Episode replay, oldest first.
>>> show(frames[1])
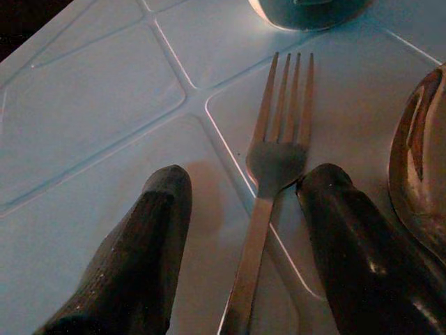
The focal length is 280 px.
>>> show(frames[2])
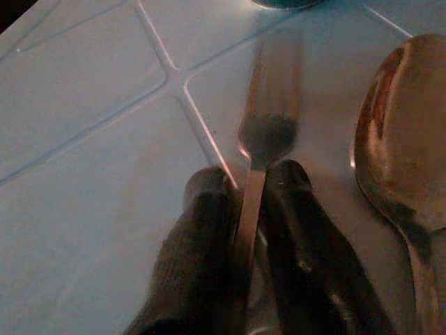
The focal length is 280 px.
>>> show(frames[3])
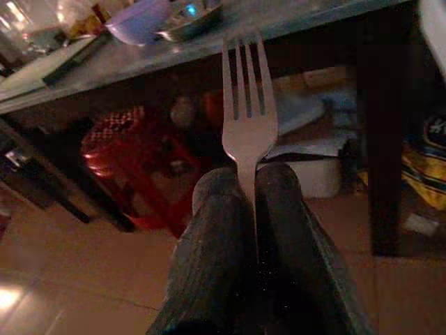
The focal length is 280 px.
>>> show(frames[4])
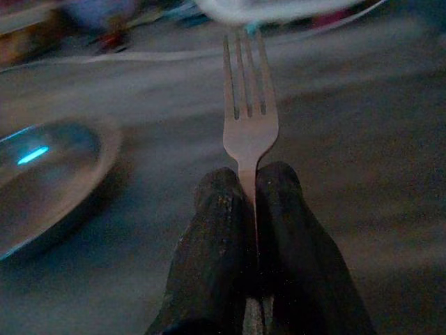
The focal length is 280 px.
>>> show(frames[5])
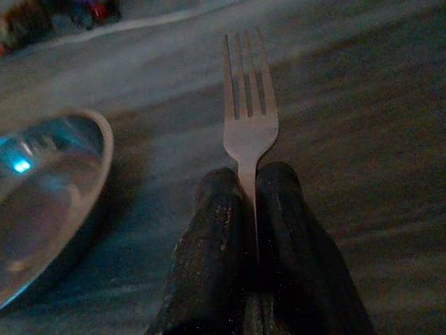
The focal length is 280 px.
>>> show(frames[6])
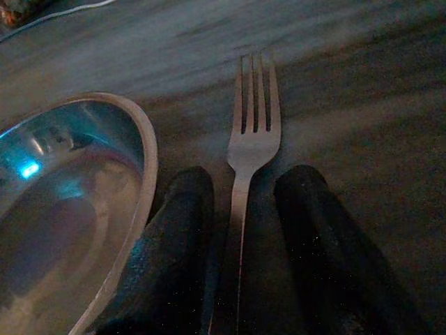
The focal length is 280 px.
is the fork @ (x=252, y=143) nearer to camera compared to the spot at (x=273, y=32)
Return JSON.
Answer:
{"value": true}
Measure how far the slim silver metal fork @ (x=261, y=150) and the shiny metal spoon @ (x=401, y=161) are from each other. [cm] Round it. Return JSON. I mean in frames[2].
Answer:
{"value_cm": 5}
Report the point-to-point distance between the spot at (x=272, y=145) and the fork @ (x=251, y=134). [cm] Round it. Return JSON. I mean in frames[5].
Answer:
{"value_cm": 1}
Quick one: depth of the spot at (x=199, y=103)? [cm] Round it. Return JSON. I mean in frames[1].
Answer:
{"value_cm": 14}
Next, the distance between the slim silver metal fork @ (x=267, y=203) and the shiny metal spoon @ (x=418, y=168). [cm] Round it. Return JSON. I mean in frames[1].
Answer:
{"value_cm": 5}
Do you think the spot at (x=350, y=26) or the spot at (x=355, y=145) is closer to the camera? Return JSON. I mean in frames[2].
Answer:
{"value": "spot at (x=355, y=145)"}
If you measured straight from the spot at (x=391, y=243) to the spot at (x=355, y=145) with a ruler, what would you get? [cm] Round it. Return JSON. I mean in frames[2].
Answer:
{"value_cm": 4}
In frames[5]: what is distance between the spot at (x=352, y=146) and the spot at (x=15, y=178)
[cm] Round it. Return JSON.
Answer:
{"value_cm": 22}
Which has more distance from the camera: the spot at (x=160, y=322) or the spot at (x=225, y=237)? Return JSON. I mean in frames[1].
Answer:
{"value": "spot at (x=225, y=237)"}
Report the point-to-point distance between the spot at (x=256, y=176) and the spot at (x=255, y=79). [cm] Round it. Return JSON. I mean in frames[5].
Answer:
{"value_cm": 7}
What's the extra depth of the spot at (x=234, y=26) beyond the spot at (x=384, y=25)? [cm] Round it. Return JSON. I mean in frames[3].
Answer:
{"value_cm": 8}
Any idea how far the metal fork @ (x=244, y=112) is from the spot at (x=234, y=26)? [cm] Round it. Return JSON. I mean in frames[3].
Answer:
{"value_cm": 34}
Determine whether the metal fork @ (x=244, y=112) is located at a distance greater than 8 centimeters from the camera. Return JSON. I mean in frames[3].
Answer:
{"value": true}
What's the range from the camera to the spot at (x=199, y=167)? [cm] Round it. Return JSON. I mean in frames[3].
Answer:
{"value_cm": 113}
